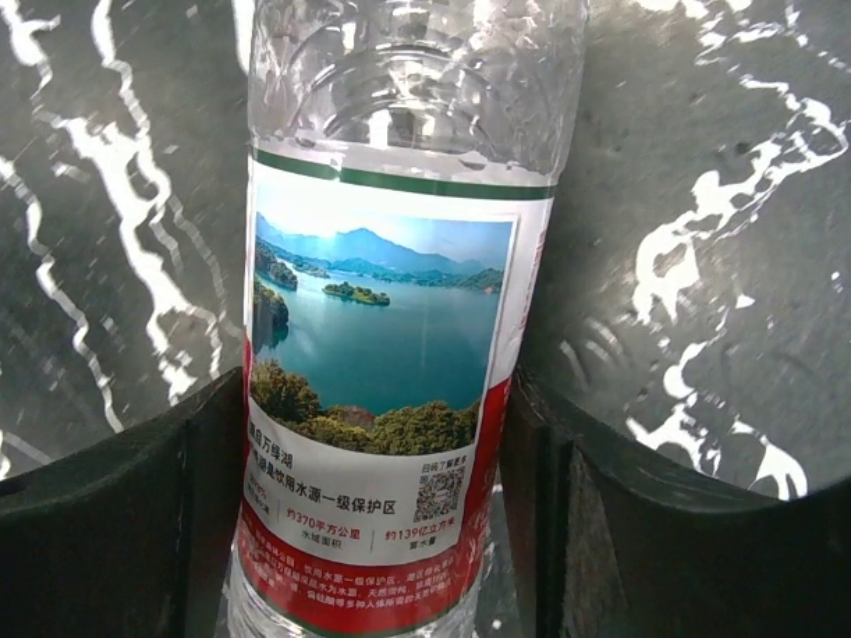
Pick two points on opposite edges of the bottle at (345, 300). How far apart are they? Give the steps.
Actual size ≈ 5.4 cm
Opposite edges: (245, 297), (527, 308)
Size in pixels = √((527 − 245)² + (308 − 297)²) = 282 px
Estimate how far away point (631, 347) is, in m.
0.170
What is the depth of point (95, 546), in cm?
7.1
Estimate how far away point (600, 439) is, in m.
0.096
